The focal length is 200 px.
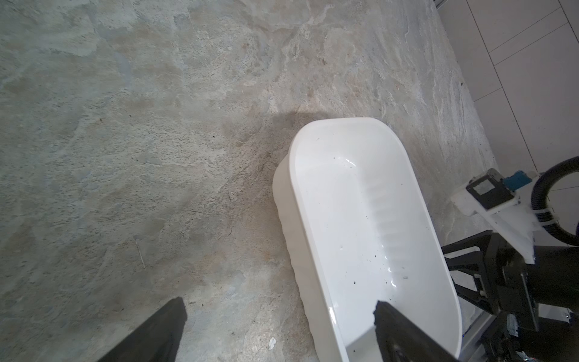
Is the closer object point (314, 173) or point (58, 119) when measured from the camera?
point (58, 119)

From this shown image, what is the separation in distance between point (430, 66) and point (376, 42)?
0.645 feet

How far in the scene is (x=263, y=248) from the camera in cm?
20.8

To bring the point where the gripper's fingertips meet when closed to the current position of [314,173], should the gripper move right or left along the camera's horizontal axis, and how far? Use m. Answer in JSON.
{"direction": "right", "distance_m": 0.037}

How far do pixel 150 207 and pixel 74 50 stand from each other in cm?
13.9

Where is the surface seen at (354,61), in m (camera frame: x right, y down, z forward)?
(0.120, -0.197, 0.350)

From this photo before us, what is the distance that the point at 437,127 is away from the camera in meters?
0.447

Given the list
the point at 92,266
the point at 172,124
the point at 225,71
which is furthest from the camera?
the point at 225,71

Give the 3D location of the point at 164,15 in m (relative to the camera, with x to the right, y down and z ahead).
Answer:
(-0.126, -0.166, 0.213)

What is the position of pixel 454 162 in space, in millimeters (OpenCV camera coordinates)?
(374, -44, 447)

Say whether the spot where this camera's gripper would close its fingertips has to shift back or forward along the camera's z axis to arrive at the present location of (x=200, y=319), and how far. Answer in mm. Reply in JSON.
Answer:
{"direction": "forward", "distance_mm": 76}

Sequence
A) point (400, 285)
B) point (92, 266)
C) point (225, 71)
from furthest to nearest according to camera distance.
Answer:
1. point (400, 285)
2. point (225, 71)
3. point (92, 266)

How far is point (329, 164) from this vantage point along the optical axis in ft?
0.871

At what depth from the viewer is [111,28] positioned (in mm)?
187

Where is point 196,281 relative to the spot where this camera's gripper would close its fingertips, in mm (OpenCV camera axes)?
(-77, 28, 80)

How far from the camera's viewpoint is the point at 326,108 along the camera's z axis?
29.4cm

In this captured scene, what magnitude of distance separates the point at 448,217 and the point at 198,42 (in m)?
0.487

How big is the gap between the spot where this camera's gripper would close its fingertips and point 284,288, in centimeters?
12.4

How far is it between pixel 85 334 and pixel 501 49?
37.68 inches

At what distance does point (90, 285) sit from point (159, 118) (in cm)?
13.5

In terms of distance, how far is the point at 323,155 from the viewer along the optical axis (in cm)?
25.7

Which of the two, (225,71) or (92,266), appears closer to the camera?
(92,266)

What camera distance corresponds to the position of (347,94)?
323mm

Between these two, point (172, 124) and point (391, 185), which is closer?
point (172, 124)

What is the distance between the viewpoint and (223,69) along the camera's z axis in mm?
230

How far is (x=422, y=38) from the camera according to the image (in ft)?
1.641
